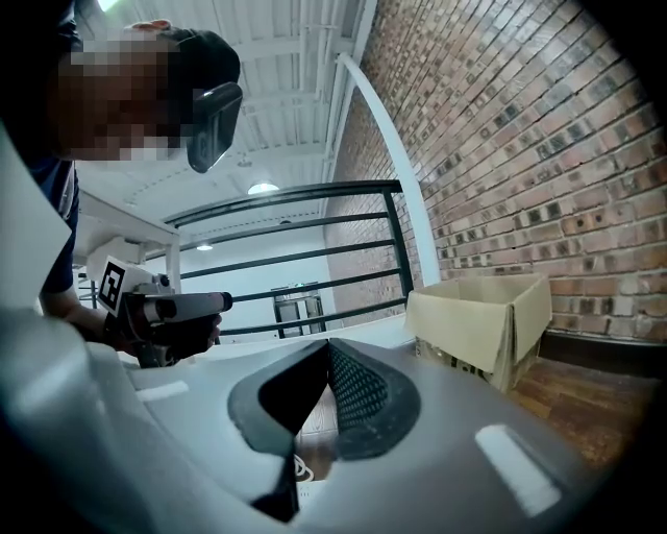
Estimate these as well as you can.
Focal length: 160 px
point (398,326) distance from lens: 80.6 cm
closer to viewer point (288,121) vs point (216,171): point (288,121)
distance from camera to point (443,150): 59.8 cm
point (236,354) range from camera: 69.2 cm
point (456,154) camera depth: 53.3 cm
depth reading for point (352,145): 178.0 cm
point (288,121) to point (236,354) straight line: 342.5 cm
